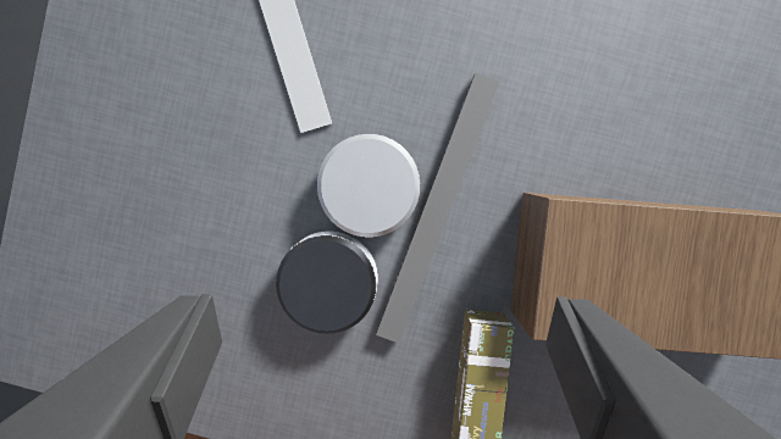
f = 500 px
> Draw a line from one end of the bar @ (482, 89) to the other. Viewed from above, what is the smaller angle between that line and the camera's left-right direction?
70°
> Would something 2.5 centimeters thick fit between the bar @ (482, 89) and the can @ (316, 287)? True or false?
False
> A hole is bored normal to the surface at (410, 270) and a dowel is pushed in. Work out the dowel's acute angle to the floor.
90°
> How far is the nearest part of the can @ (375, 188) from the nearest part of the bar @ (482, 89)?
0.8 centimeters
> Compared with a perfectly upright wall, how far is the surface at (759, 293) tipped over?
90°
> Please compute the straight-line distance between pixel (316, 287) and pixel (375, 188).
9.6 centimeters
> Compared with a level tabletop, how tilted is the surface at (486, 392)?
0°
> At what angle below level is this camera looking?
84°
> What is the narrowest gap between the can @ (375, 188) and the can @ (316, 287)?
0.6 centimeters
